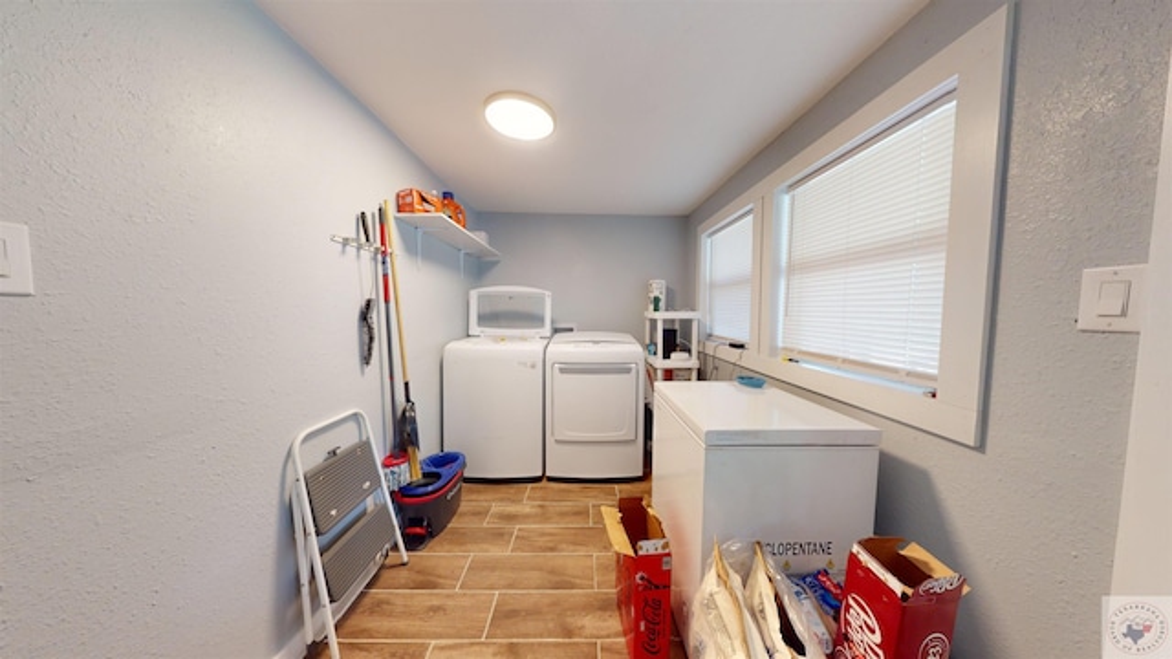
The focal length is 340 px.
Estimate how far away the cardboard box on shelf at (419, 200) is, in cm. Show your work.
Endpoints: (395, 200), (441, 200)
Real size ≈ 24.0 cm
Size in pixels = 441 - 395 = 46 px
Depth = focal length * real size / size in pixels = 340 * 24.0 / 46 = 177.4 cm
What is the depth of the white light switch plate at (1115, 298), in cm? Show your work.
Endpoints: (1078, 298), (1143, 298)
Real size ≈ 11.6 cm
Size in pixels = 1143 - 1078 = 65 px
Depth = focal length * real size / size in pixels = 340 * 11.6 / 65 = 60.7 cm
